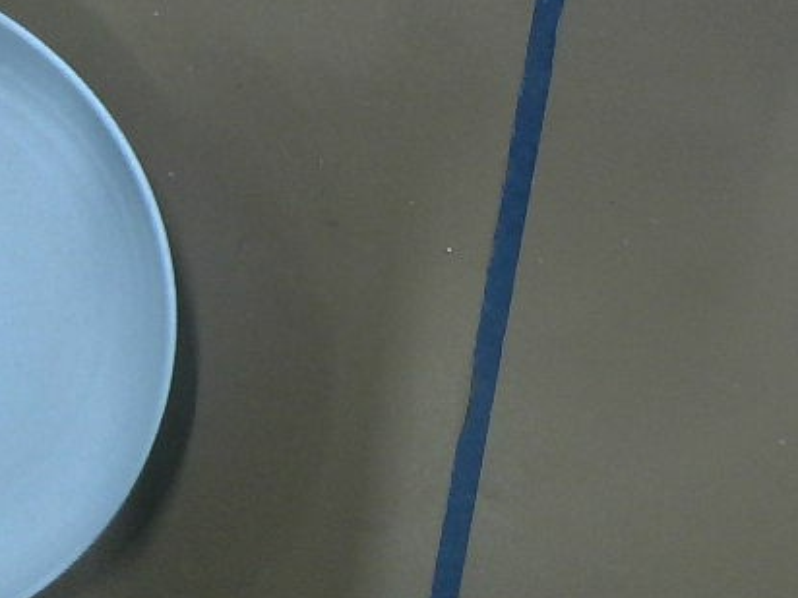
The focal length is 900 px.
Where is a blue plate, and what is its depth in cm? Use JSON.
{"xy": [41, 291], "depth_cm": 31.1}
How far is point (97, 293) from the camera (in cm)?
30.9
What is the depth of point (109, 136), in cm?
29.1
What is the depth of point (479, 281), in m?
0.317
